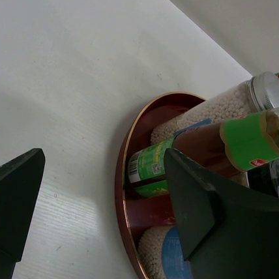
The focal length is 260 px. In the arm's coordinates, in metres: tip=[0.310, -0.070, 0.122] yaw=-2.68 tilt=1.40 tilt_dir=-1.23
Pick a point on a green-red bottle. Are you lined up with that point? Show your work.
Green-red bottle: at (214, 145)
Spot straight below the gripper: (36, 190)
Gap right in the picture ~ 0.089 m
Gap up in the picture ~ 0.021 m
Picture right, in the arm's axes = (cos(yaw), sin(yaw)) = (cos(-2.68), sin(-2.68)) = (-0.895, -0.445)
Picture up, in the arm's axes = (-sin(yaw), cos(yaw)) = (0.445, -0.895)
Move = gap right * picture right + gap up * picture up = 0.089 * (-0.895, -0.445) + 0.021 * (0.445, -0.895) = (-0.070, -0.058) m
New position = tip + move = (0.310, -0.070) + (-0.070, -0.058) = (0.240, -0.128) m
Length of the move = sqrt((-0.070)**2 + (-0.058)**2) = 0.091 m
Lined up (within 0.02 m)? 0.091 >= 0.02, so no
